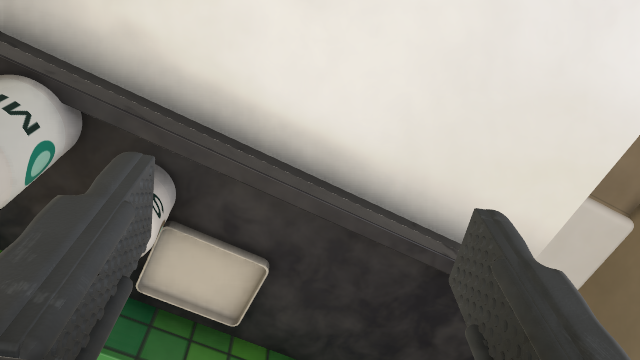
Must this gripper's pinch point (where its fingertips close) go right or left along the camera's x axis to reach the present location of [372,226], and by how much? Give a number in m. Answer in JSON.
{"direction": "right", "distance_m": 0.059}

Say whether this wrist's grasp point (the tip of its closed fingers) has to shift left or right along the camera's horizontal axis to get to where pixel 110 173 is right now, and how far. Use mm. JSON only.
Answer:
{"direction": "left", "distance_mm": 51}

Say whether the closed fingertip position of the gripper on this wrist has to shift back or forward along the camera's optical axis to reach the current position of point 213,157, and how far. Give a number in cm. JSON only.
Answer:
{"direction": "forward", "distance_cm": 34.3}

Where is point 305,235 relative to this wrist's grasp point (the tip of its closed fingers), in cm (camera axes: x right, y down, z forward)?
(-1.4, 5.1, 42.0)

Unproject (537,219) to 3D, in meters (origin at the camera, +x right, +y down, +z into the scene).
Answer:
(0.283, 0.051, 0.650)

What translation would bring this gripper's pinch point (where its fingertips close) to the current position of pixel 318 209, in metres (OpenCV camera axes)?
(0.001, 0.018, 0.371)

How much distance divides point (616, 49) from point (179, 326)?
599mm

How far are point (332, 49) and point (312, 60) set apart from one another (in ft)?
0.083

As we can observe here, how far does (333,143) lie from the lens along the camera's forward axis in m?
0.599

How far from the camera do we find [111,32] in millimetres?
539

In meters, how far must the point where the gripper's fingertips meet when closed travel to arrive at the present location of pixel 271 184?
0.360

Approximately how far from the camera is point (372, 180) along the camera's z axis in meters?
0.621

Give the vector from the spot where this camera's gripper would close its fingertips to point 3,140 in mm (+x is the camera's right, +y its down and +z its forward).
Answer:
(-239, -43, 227)

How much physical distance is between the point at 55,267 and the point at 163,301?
21.77 inches

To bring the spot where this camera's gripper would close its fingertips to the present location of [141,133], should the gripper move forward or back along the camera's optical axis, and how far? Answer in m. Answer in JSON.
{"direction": "forward", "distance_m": 0.331}

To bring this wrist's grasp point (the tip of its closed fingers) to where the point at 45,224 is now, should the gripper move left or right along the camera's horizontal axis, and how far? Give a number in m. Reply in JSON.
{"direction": "left", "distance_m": 0.054}

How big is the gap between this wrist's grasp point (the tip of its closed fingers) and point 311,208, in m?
0.371

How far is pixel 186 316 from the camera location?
621 mm

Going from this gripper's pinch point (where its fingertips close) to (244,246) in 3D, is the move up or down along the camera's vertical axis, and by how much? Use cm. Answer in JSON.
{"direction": "down", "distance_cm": 6.4}

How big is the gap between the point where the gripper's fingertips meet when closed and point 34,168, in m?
0.358
